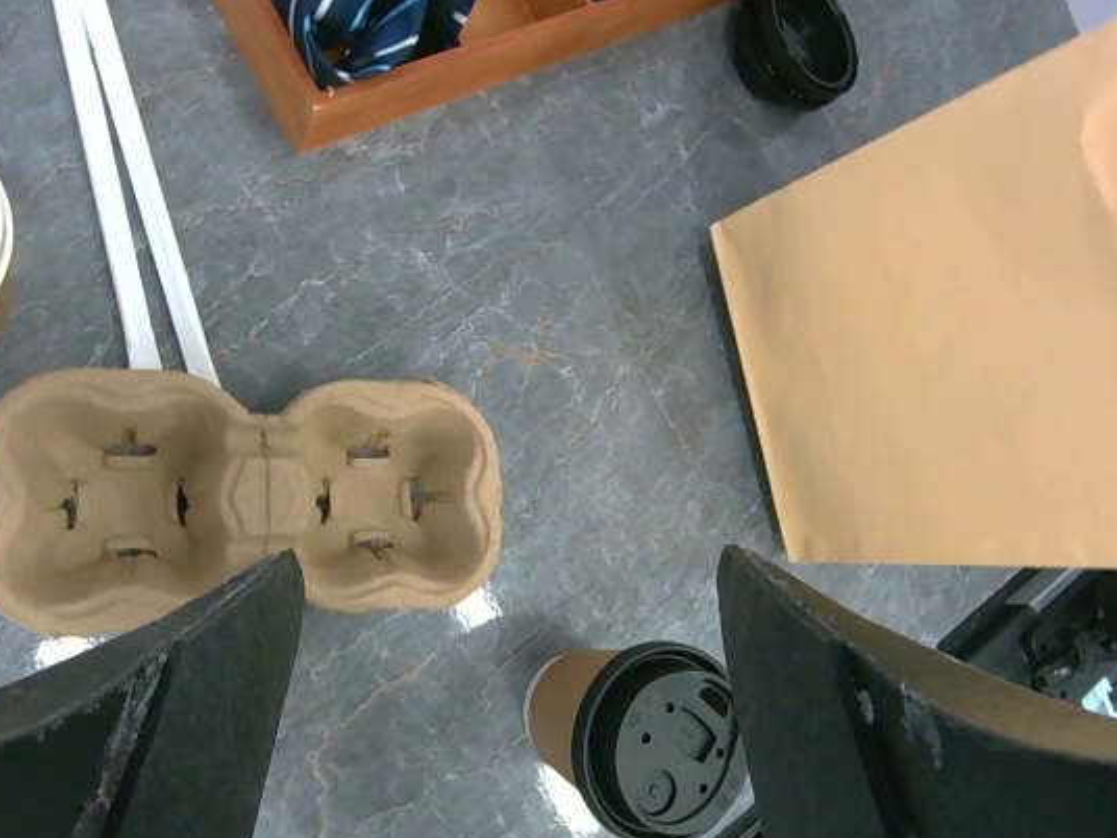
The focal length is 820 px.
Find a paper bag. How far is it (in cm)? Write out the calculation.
Location: (951, 299)
Opposite edges: (941, 107), (941, 561)
Size in pixels = 561 − 107 = 454 px
Actual size ≈ 21.4 cm
Distance from the camera = focal length × actual size ÷ size in pixels = 820 × 21.4 ÷ 454 = 38.7 cm
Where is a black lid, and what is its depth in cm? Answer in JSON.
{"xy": [659, 768], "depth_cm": 34.7}
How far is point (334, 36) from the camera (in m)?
0.376
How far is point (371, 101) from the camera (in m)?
0.394
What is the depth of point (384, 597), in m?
0.361
